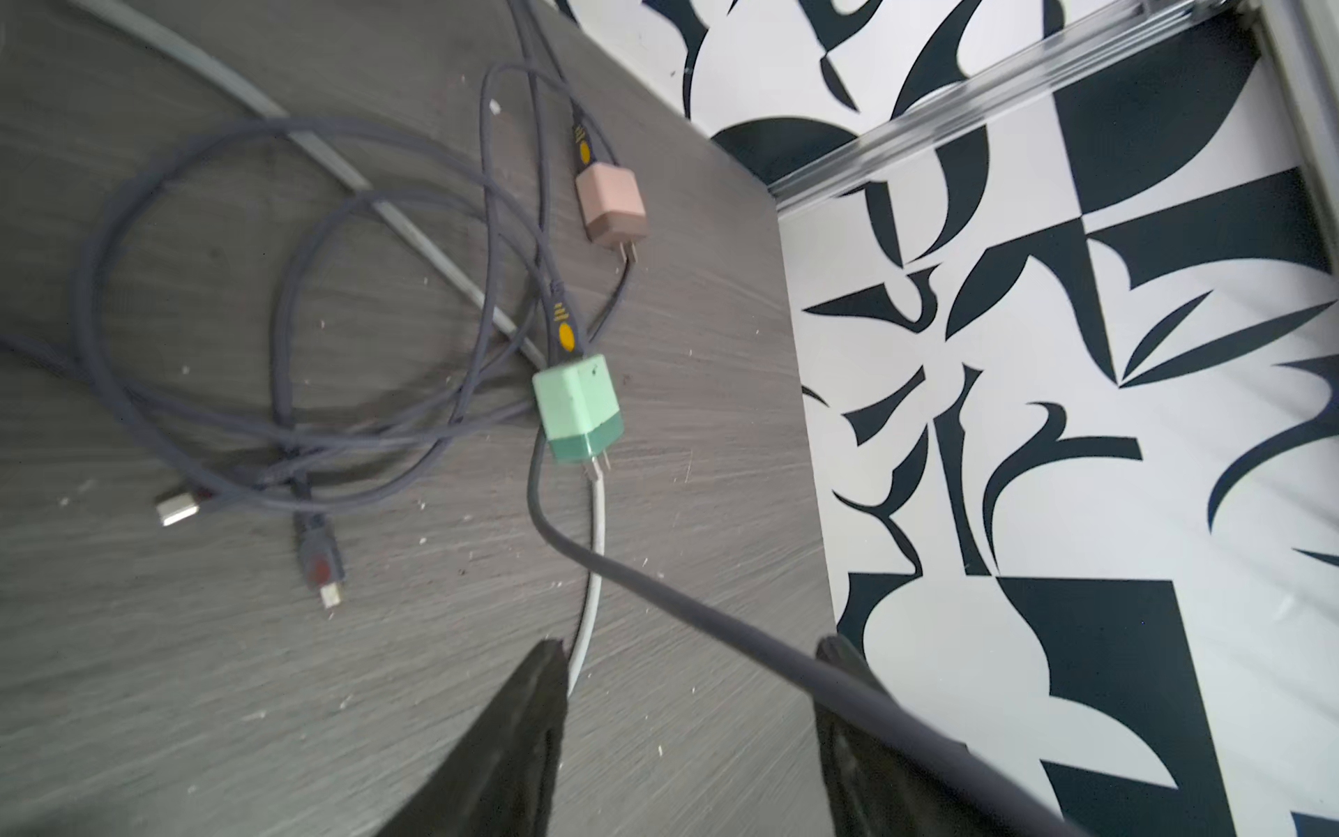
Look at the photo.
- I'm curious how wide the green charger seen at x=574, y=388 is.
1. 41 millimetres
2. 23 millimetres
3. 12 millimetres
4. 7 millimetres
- 1. 41 millimetres
